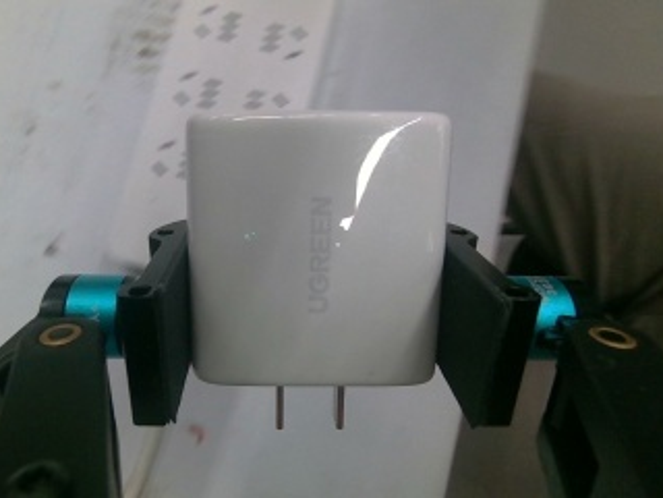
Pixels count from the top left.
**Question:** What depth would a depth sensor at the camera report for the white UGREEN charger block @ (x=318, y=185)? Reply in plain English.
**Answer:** Its depth is about 8.6 cm.

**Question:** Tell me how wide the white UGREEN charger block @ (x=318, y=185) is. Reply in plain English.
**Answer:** Roughly 5.0 cm.

